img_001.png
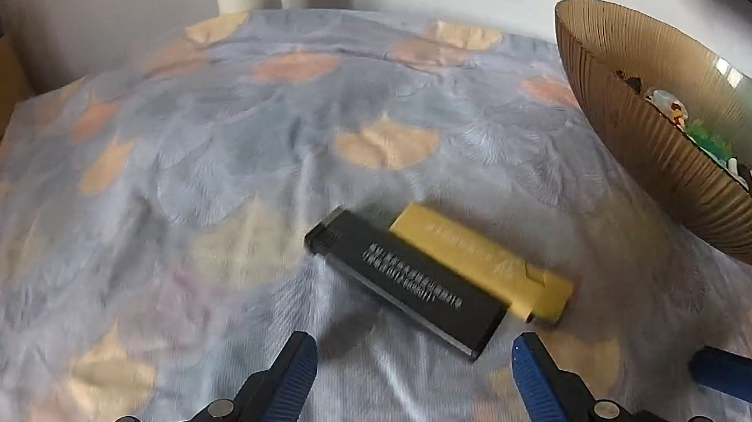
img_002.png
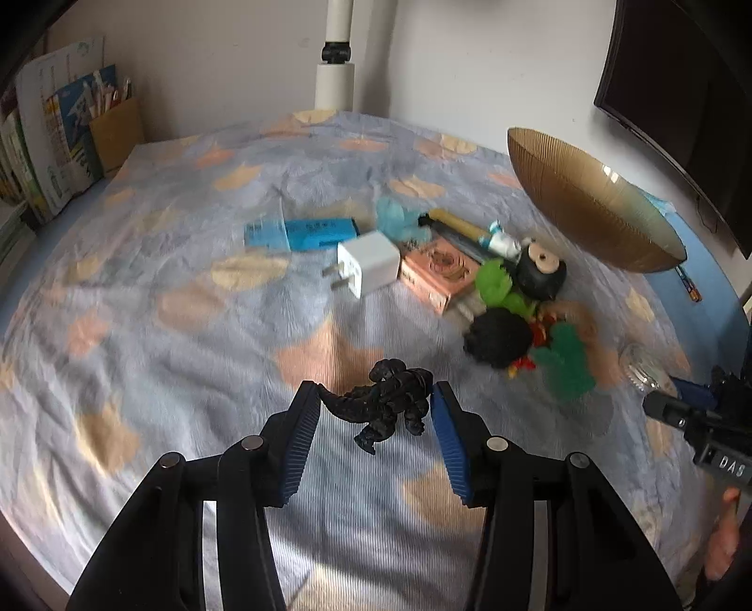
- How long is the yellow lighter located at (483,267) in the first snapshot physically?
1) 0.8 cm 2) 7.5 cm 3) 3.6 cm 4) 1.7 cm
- 2) 7.5 cm
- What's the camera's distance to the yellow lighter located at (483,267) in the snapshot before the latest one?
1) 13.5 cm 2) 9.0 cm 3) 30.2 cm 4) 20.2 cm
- 1) 13.5 cm
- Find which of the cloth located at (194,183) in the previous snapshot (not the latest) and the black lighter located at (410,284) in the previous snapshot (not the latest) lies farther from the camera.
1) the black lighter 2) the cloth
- 2) the cloth
